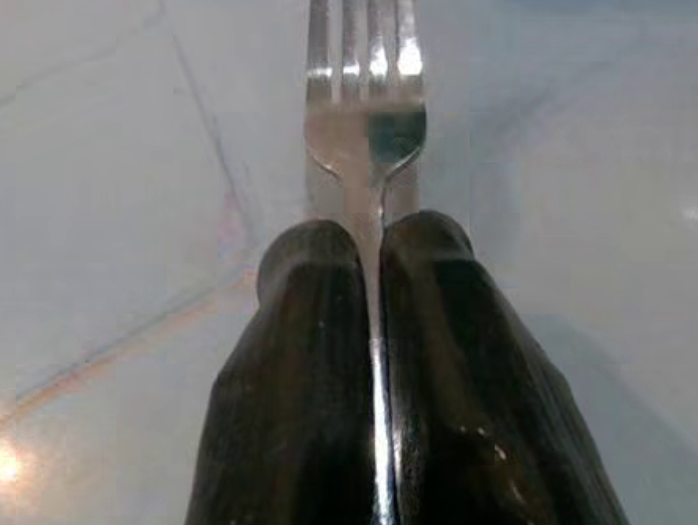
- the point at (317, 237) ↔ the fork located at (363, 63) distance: 6 centimetres
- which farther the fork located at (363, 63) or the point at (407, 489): the fork located at (363, 63)
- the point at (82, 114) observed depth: 17 centimetres
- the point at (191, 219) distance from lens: 14 centimetres
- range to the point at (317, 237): 9 centimetres
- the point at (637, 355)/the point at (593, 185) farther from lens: the point at (593, 185)
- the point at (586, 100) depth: 14 centimetres
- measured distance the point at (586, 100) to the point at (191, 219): 9 centimetres
